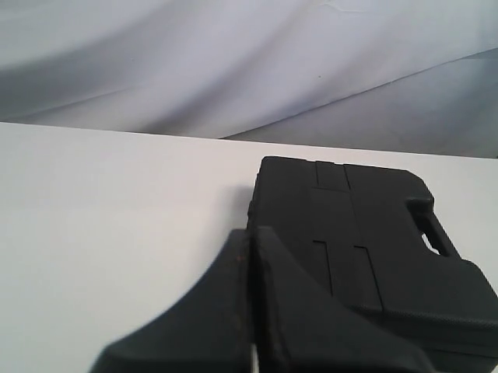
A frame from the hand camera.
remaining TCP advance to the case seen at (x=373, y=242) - 220 mm.
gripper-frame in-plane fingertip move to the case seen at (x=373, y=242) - 119 mm right, 123 mm down.
